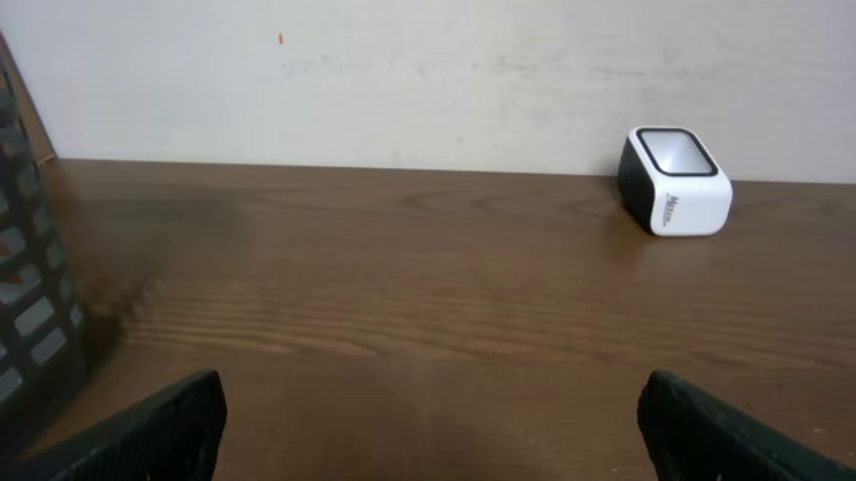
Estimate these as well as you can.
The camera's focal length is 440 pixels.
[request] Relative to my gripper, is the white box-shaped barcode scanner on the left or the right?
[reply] right
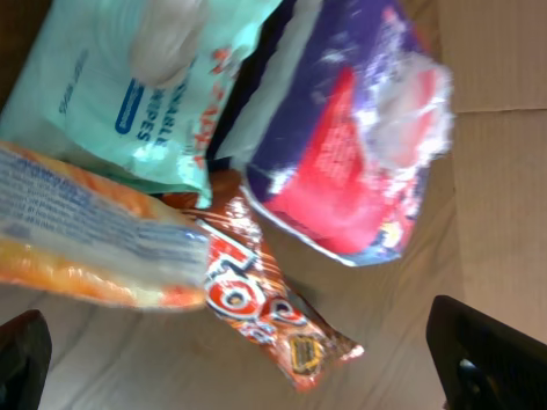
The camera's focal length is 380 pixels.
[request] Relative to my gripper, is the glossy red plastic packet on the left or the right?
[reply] right
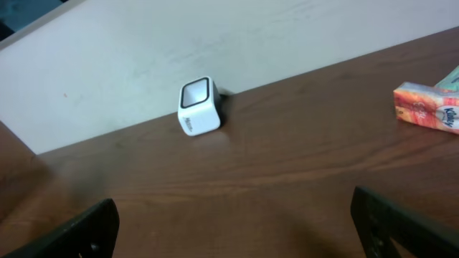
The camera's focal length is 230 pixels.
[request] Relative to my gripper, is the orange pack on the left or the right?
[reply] right
